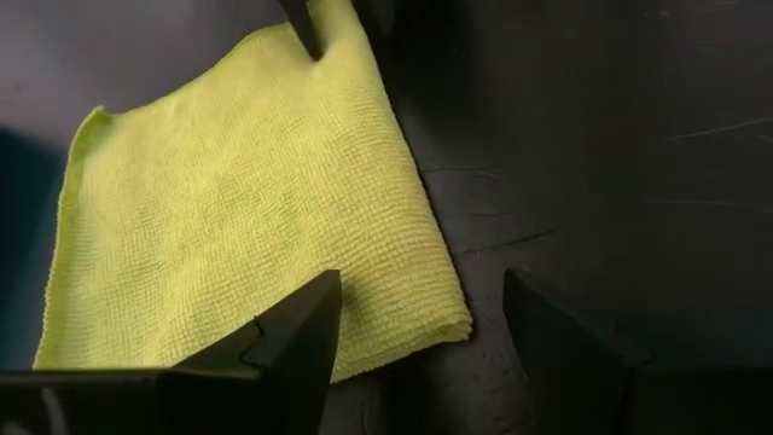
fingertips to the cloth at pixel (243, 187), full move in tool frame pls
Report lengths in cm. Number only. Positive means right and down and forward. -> -6.6, -1.6, 4.8
